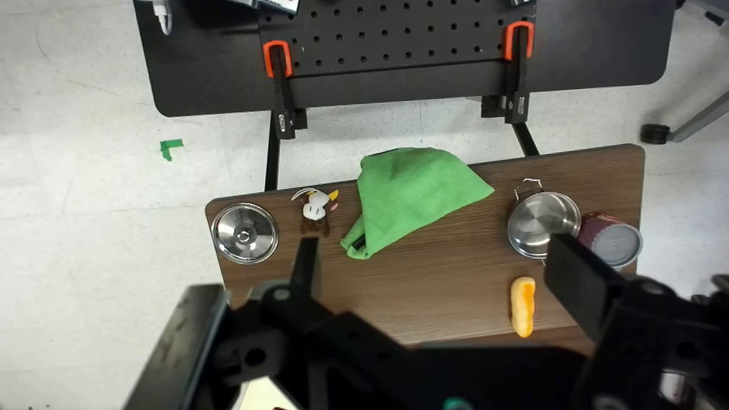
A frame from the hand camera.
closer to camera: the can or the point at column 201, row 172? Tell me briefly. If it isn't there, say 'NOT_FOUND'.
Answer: Going with the can.
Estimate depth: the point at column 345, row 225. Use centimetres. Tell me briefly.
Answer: Somewhere near 62.2 centimeters.
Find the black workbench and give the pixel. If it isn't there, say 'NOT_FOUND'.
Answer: column 398, row 87
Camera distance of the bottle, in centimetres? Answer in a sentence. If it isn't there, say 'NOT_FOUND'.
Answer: NOT_FOUND
